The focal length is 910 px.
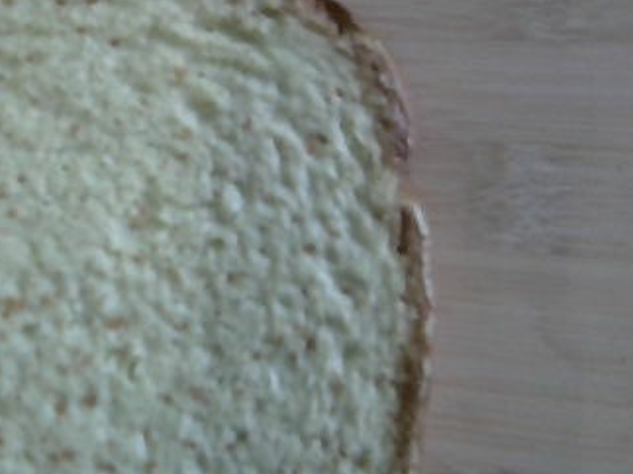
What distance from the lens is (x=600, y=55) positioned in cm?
16.7

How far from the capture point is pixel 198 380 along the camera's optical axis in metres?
0.154

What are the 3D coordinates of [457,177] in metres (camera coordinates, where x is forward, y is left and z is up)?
(0.172, -0.026, 0.011)

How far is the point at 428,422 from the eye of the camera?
17.3 cm

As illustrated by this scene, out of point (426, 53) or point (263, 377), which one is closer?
point (263, 377)

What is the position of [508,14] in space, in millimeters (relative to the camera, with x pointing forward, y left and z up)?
(170, -36, 42)

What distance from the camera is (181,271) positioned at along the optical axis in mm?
157

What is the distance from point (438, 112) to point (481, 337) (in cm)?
4.3

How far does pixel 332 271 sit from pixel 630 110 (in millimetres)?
62

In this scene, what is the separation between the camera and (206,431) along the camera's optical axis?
15.2 centimetres

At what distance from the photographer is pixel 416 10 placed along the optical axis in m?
0.174

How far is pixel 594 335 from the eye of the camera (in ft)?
0.549

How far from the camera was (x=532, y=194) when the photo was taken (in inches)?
6.66

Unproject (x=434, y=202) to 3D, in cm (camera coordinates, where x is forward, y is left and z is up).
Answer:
(17.3, -2.2, 0.7)

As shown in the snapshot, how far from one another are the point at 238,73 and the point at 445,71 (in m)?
0.041

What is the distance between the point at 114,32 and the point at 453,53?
0.209 ft

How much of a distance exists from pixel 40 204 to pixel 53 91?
21mm

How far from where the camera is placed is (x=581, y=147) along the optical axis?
167 mm
